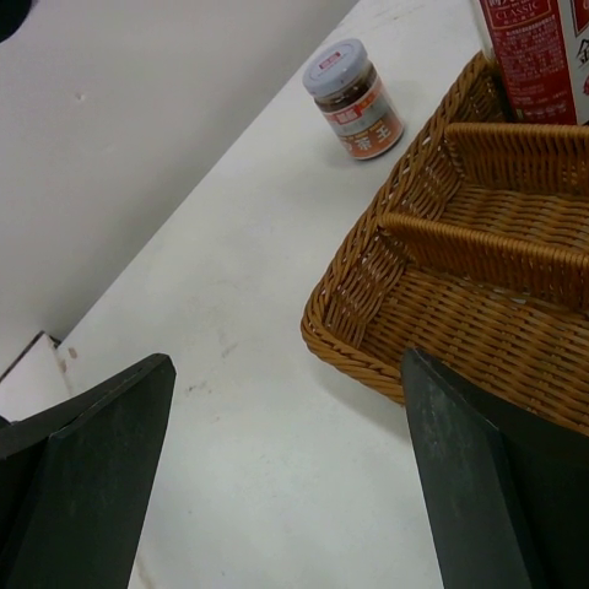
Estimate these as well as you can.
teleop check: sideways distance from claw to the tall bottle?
14.1 cm right
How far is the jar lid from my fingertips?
34.9 cm
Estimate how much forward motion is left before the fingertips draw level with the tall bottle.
20.0 cm
